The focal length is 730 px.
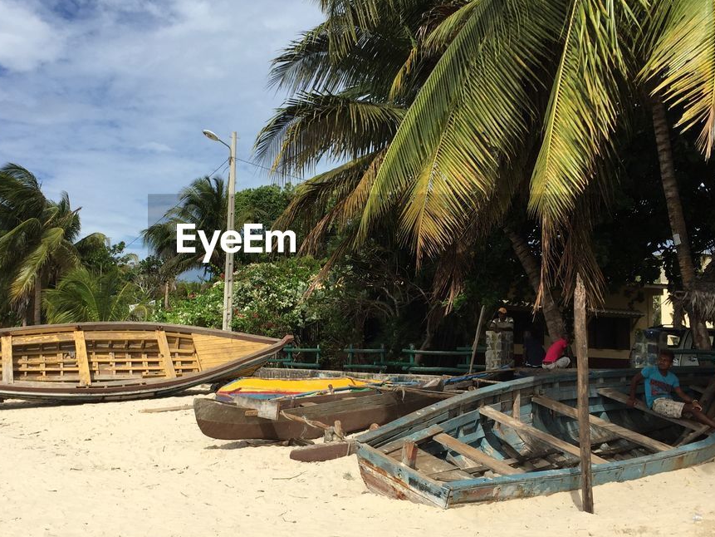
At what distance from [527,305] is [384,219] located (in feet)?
12.6

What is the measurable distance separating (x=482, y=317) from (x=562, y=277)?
261 cm

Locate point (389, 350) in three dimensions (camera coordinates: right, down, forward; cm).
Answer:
(77, 197, 1799)

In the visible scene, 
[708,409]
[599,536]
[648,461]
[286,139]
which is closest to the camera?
[599,536]

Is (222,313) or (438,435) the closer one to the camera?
(438,435)

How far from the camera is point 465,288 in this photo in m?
15.0

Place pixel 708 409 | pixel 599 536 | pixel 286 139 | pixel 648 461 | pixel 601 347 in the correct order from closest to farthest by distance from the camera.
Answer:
pixel 599 536 → pixel 648 461 → pixel 708 409 → pixel 286 139 → pixel 601 347

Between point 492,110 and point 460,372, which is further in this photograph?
point 460,372

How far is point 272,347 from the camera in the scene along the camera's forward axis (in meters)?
15.6

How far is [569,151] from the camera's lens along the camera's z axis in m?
6.39

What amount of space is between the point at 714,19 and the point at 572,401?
468cm

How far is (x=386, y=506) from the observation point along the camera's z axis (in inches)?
258

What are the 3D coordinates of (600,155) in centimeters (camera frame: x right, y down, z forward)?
(237, -111, 731)

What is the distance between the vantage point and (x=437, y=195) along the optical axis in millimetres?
7018

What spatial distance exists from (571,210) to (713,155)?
5.83 metres

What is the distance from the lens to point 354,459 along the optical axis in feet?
28.2

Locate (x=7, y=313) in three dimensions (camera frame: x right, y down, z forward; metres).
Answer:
(-16.19, 2.10, 33.05)

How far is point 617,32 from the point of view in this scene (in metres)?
7.12

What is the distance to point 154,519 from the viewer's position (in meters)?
6.51

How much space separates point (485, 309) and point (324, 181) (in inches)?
162

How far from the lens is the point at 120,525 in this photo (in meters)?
6.26

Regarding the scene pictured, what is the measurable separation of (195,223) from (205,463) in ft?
67.3
